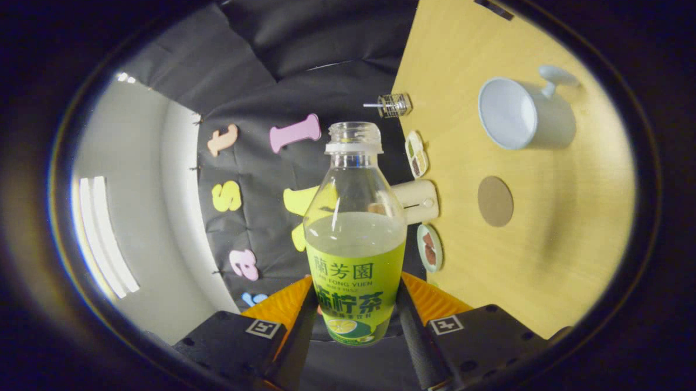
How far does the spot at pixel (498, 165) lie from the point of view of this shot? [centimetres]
Along the camera's viewing axis, the spot at pixel (498, 165) is 18.6 cm out.
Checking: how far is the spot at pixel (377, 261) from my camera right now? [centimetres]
The distance from the camera to the spot at pixel (377, 261) is 8.6 cm.
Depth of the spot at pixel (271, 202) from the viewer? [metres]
The spot at pixel (271, 202) has a depth from the camera of 0.890 m.
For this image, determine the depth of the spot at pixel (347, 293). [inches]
The distance between the lens and the spot at pixel (347, 293) is 3.5 in.
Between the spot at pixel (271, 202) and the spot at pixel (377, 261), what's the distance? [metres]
Taking depth into account, the spot at pixel (271, 202) and the spot at pixel (377, 261) are 0.897 m apart.
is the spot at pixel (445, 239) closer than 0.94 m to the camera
yes
